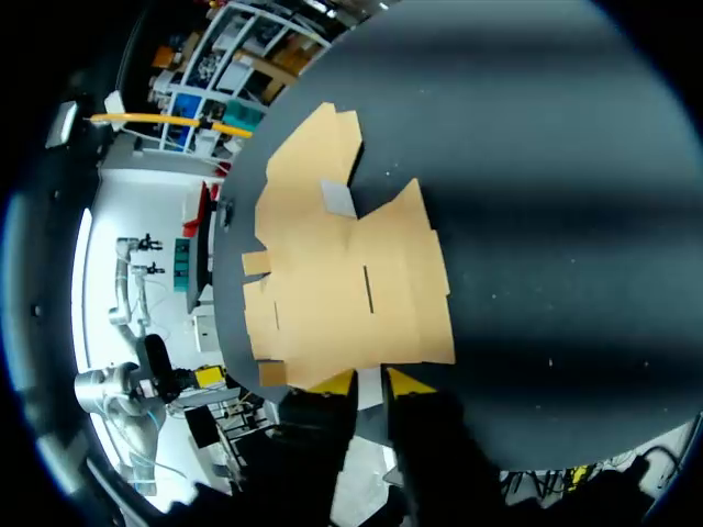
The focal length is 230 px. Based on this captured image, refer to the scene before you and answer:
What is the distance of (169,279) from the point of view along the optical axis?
84.42 inches

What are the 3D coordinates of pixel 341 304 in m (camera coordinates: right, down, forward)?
(-0.028, 0.024, 0.238)

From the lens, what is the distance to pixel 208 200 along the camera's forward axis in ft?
3.799

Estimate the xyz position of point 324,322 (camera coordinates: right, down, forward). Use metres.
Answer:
(-0.049, 0.046, 0.256)

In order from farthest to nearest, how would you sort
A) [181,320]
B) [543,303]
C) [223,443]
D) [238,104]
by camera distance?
1. [181,320]
2. [238,104]
3. [223,443]
4. [543,303]

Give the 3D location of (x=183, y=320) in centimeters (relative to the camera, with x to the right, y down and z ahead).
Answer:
(-233.7, 48.3, 221.1)

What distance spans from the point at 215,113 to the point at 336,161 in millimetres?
2799

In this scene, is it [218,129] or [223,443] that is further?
[223,443]

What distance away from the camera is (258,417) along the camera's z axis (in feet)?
8.208

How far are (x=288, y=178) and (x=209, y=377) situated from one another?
1.071ft

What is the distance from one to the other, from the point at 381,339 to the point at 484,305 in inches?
3.78

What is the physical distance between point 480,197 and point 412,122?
0.347 feet

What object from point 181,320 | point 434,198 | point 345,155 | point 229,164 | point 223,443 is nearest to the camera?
point 434,198

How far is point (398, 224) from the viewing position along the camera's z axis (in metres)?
0.190

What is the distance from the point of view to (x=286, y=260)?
0.315m

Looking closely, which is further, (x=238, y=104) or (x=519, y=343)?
(x=238, y=104)

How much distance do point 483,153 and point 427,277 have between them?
110mm

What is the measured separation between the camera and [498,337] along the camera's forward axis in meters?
0.139

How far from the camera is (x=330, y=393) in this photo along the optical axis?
0.246ft

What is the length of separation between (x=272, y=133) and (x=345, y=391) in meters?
0.531

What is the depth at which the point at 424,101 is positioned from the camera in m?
0.170

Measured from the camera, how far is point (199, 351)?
2.266 m

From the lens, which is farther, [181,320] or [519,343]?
[181,320]
